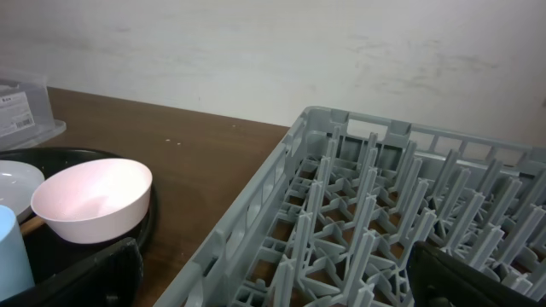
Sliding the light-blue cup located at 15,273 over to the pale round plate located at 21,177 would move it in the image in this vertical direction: up.
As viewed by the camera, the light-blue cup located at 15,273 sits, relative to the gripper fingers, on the left.
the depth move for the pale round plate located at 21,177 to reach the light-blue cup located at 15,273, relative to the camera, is closer
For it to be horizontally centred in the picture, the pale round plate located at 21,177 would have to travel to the right.
